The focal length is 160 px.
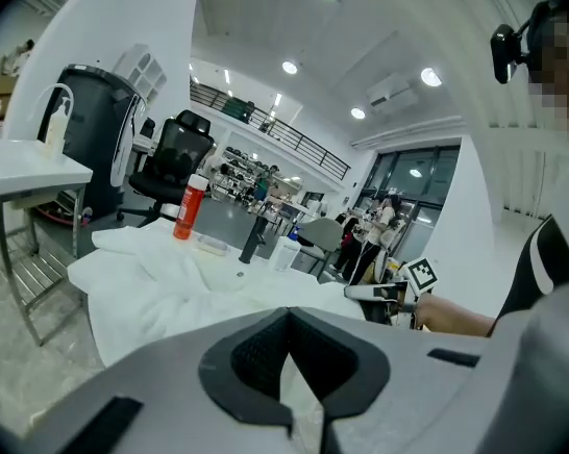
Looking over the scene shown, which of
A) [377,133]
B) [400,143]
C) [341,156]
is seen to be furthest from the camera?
[341,156]

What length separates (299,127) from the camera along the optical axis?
581.4cm

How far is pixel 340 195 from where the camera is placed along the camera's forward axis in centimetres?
647.2

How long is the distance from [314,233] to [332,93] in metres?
6.149

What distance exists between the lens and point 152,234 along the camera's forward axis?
37.5cm

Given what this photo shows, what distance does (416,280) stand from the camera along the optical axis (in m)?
0.239

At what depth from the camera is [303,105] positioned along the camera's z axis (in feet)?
17.498

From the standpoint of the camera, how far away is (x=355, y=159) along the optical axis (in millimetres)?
6338

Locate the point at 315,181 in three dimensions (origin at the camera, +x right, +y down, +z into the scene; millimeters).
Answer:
(1325, -1966, 6607)

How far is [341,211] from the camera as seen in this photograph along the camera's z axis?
6.074 metres

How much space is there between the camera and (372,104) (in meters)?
3.686

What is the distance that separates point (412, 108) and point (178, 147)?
605.7cm

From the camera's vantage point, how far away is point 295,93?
4950 millimetres

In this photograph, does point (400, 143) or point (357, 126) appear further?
point (357, 126)

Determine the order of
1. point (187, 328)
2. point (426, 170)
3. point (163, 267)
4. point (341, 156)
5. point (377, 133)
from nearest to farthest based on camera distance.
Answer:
point (187, 328)
point (163, 267)
point (426, 170)
point (377, 133)
point (341, 156)

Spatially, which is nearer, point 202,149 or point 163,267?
point 163,267

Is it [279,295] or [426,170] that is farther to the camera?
[426,170]

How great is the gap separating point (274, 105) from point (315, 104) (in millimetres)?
1625

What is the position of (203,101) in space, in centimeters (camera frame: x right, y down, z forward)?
(-316.0, -493.7, 483.1)

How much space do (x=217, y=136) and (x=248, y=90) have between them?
2251mm

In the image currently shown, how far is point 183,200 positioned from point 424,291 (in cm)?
65.4

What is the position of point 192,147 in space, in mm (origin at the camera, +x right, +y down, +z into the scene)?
(-898, -781, 1319)

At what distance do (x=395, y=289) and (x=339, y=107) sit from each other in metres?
7.100
